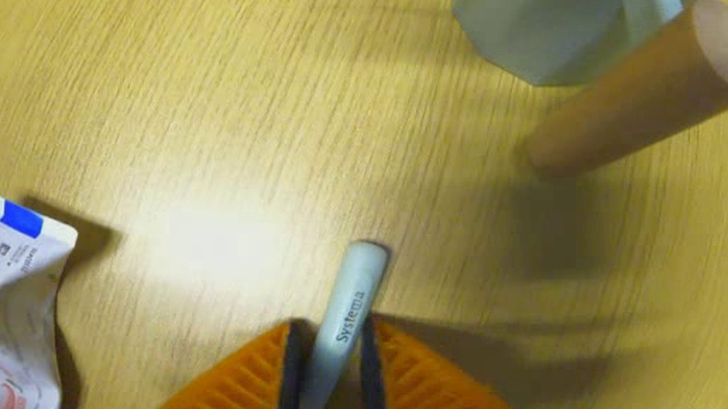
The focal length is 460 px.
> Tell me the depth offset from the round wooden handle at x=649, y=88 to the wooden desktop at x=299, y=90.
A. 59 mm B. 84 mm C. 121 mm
B. 84 mm
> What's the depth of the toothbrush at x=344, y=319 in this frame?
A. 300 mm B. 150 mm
B. 150 mm
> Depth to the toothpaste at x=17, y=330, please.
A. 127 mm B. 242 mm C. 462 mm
A. 127 mm
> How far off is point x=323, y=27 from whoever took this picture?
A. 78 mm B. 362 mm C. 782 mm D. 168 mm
D. 168 mm
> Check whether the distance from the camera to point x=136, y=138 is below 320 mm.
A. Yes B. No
A. Yes
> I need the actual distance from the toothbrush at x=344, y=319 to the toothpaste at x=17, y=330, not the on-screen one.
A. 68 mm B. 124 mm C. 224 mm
B. 124 mm
